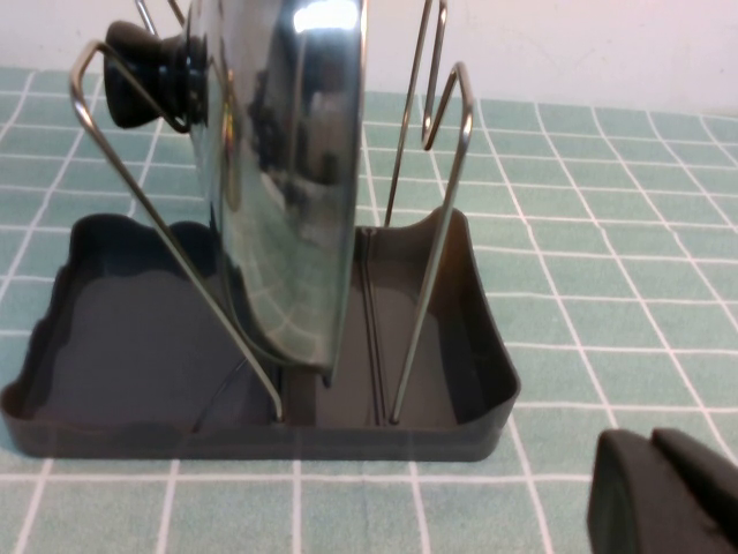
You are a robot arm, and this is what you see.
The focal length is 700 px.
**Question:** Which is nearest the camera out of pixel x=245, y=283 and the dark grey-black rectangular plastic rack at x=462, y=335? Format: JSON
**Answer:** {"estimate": "pixel x=245, y=283"}

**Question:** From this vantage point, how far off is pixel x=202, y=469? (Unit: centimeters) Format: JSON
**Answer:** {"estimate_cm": 29.4}

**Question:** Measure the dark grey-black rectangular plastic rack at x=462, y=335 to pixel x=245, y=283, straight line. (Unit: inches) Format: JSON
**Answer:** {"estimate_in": 7.4}

